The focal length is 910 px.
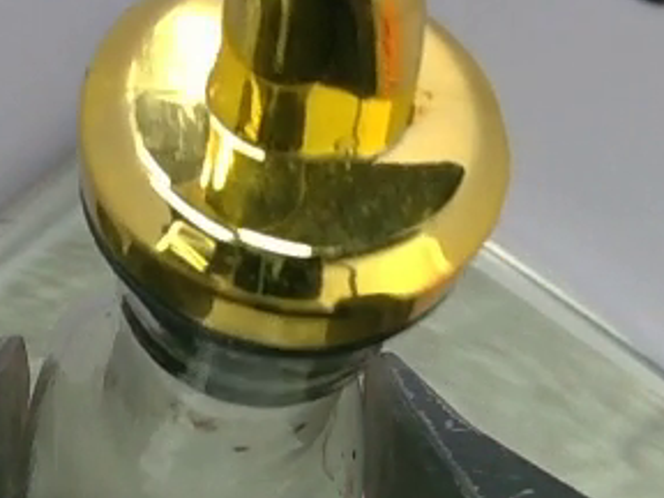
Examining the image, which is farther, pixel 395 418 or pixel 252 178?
pixel 395 418

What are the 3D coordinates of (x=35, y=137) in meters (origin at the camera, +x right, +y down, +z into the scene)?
(-0.188, -0.071, 0.557)

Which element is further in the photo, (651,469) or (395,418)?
(651,469)

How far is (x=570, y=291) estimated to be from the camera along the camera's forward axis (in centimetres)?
61.6

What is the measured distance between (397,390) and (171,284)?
51 millimetres

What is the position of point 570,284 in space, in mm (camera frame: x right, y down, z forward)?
(155, 24, 611)

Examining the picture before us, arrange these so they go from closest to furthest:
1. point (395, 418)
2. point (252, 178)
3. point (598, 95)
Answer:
point (252, 178) < point (395, 418) < point (598, 95)

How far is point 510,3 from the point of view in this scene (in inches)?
20.07

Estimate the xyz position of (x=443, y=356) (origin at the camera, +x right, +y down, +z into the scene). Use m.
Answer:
(0.067, 0.066, 0.565)

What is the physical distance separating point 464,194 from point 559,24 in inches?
17.55

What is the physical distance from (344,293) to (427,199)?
0.037 ft

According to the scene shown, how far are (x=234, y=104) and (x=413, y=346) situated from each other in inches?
19.41

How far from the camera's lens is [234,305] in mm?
80

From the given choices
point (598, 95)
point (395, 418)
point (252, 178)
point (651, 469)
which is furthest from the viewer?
point (651, 469)

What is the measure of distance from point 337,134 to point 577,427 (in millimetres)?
518

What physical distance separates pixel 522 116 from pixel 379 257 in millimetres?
489

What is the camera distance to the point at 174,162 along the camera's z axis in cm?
7.9

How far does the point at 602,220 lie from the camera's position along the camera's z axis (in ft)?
1.848

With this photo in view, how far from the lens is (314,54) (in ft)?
0.238

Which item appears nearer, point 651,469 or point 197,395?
point 197,395

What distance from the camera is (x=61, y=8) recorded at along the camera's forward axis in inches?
19.50

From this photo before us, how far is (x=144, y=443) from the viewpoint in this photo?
109 millimetres

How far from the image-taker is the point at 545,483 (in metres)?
0.094
